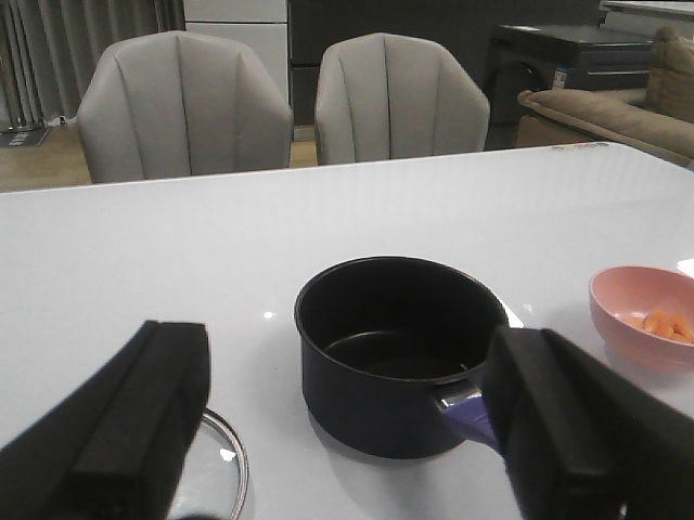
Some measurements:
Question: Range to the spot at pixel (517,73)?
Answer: Measured from the camera, the spot at pixel (517,73) is 221.5 centimeters away.

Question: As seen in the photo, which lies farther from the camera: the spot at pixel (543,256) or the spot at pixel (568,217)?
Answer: Comparing the spot at pixel (543,256) with the spot at pixel (568,217), the object at greater depth is the spot at pixel (568,217).

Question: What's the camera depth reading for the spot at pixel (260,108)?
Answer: The spot at pixel (260,108) lies at roughly 129.3 centimeters from the camera.

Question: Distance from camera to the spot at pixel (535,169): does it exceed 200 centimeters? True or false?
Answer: False

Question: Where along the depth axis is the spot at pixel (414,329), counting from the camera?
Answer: The camera is separated from the spot at pixel (414,329) by 51.7 centimeters.

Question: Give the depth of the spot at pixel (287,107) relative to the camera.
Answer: From the lens, the spot at pixel (287,107) is about 129.6 centimeters away.

